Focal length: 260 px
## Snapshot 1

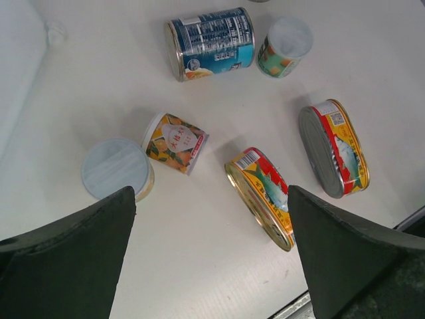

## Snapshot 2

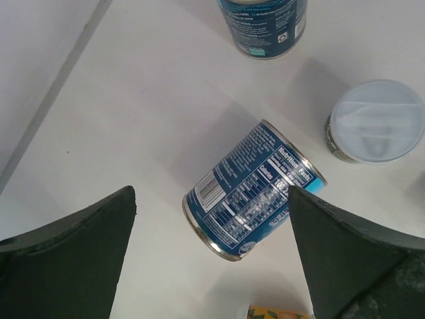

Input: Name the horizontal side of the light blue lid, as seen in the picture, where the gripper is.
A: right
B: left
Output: B
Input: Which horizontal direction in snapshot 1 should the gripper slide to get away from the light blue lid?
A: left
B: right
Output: B
